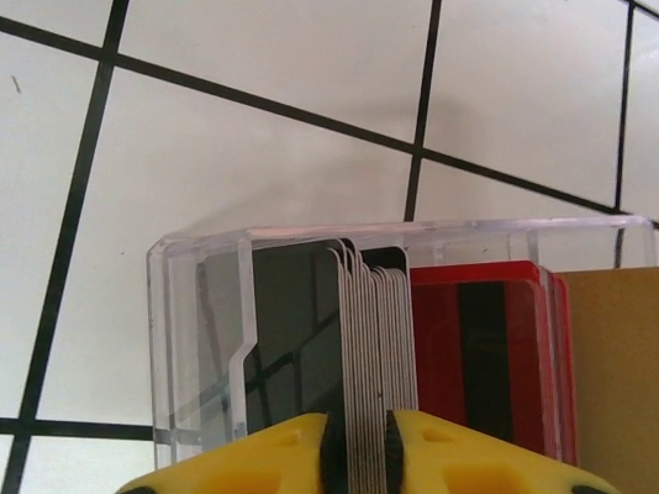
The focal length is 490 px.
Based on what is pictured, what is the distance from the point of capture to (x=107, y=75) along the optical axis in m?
0.14

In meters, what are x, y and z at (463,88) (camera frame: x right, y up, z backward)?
(0.050, 0.059, -0.180)

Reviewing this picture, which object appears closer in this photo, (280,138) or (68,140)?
(68,140)

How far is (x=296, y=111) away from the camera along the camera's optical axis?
0.16m

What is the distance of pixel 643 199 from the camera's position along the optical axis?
0.21m

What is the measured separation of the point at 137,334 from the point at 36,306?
2.5cm

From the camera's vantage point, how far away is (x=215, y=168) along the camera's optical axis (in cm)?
14.6

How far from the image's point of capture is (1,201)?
12.6 centimetres

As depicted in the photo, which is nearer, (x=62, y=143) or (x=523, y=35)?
(x=62, y=143)

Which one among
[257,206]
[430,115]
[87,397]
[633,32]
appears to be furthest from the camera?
[633,32]

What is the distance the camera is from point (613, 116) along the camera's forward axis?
0.680 feet

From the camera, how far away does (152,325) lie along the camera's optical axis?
0.14 meters

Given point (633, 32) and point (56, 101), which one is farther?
point (633, 32)

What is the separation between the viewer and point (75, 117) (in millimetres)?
134

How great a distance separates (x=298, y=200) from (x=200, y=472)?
0.10 m

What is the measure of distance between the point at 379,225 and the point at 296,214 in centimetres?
2.7

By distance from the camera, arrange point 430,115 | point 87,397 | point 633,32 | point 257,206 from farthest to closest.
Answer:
point 633,32 → point 430,115 → point 257,206 → point 87,397

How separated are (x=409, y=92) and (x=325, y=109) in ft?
0.11

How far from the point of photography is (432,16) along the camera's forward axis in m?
0.18

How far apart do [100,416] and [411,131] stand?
0.13 m

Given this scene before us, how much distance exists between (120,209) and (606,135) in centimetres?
19.3

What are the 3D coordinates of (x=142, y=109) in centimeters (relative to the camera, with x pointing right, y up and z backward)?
(-5.3, 3.9, -14.0)

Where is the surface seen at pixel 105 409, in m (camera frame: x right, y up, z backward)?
(-0.059, -0.043, -0.130)
